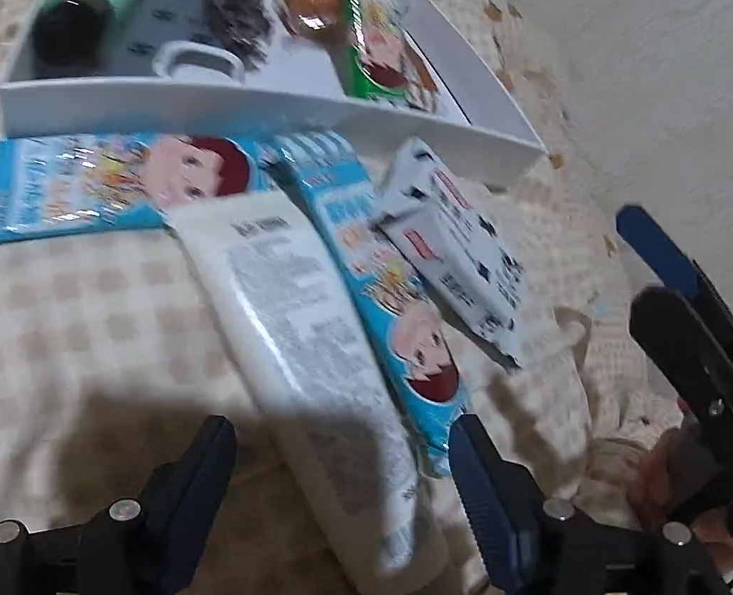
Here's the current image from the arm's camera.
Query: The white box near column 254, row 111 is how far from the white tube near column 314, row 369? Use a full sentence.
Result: A string stretched from the white tube near column 314, row 369 to the white box near column 254, row 111 would measure 3.7 inches.
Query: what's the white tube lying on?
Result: a checkered cloth
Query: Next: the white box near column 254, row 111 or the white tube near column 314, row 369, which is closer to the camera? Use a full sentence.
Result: Checking the white box near column 254, row 111 against the white tube near column 314, row 369, the one with less depth is the white tube.
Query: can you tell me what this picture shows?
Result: a gripper is reaching over a checkered cloth with a white tube, two blue packets with a cartoon face and a small white packet on it, next to a white tray holding more items.
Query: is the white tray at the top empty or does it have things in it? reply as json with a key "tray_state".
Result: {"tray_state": "has things in it"}
